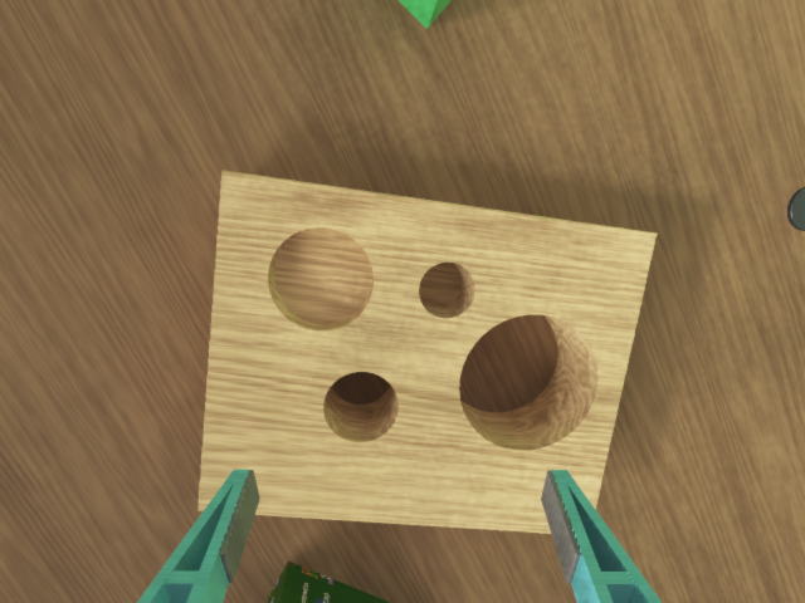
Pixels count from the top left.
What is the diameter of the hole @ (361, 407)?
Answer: roughly 2.5 centimetres
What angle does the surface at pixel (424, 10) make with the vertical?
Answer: roughly 0 degrees
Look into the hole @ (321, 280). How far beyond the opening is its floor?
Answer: roughly 1.1 centimetres
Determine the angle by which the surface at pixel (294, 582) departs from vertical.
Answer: roughly 0 degrees
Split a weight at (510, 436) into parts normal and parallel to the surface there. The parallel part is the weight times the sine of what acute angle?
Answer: roughly 90 degrees
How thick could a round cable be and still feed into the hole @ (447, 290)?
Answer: roughly 1.9 centimetres
